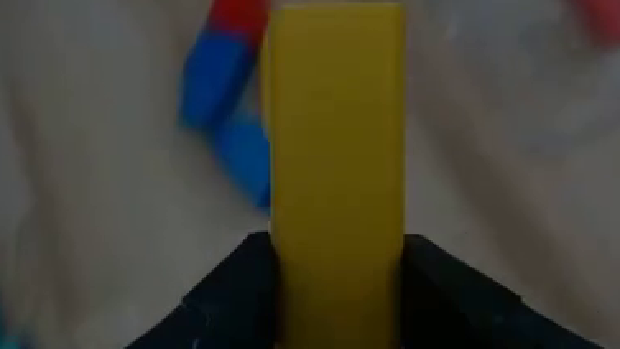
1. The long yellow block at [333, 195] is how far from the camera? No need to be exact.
0.09 m
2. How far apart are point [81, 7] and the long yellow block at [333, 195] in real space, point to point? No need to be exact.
0.38 m
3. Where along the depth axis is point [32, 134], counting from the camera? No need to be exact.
0.36 m
